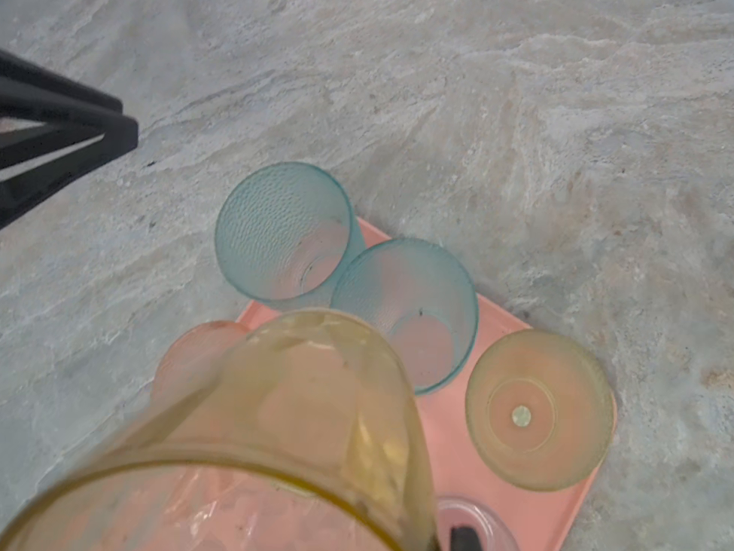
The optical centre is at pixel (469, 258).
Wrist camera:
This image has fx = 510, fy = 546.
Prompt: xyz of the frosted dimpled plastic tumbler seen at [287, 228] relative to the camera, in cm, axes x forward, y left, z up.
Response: [28.6, 8.5, 2.0]

